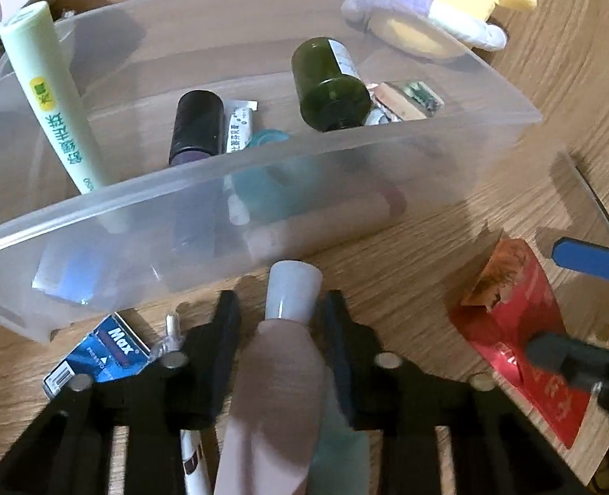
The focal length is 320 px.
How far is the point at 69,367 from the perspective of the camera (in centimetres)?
9.6

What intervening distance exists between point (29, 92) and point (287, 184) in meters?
0.082

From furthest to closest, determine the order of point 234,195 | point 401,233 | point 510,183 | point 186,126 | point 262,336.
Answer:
point 510,183 > point 401,233 > point 186,126 > point 262,336 > point 234,195

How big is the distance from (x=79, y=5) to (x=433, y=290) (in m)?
0.352

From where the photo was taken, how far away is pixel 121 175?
0.152m

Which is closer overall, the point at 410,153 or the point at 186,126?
the point at 410,153

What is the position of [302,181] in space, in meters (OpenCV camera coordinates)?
(0.000, -0.019, 0.090)

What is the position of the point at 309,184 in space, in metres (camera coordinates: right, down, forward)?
(0.001, -0.019, 0.093)

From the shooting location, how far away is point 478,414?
0.059 m

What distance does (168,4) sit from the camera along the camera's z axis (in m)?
0.135

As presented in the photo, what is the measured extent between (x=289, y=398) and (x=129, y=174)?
0.140m

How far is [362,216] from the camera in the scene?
13.6 cm

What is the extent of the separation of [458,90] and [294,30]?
124 mm

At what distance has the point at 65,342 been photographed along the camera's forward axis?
0.106 m

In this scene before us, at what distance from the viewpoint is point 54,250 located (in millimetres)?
64

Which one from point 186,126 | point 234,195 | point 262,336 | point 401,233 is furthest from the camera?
point 401,233

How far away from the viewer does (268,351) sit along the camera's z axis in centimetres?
10.3

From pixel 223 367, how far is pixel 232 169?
0.181ft

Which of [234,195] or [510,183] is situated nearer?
[234,195]

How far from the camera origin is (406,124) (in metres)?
0.090

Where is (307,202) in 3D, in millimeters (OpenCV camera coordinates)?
(1, -15, 104)

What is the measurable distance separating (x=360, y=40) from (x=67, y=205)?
0.826ft
